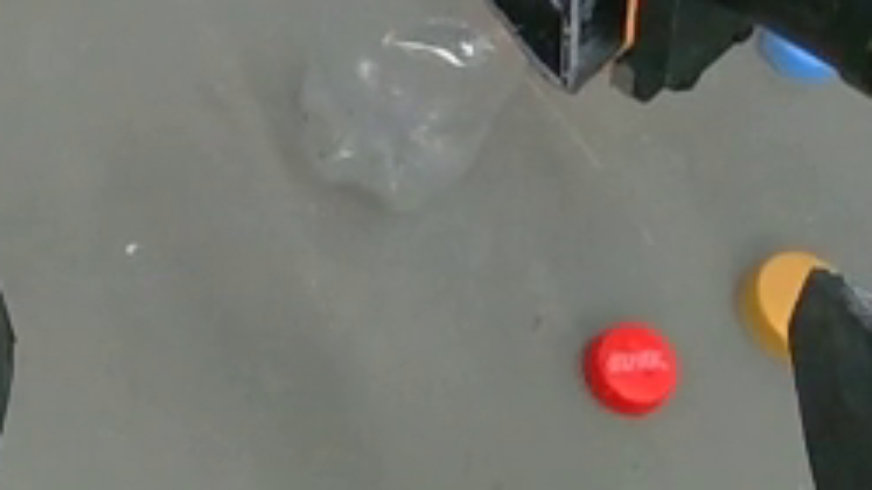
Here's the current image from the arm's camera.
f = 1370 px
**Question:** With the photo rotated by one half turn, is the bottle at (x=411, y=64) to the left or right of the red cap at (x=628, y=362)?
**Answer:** right

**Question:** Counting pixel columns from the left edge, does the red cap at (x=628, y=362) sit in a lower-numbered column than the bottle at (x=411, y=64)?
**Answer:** no

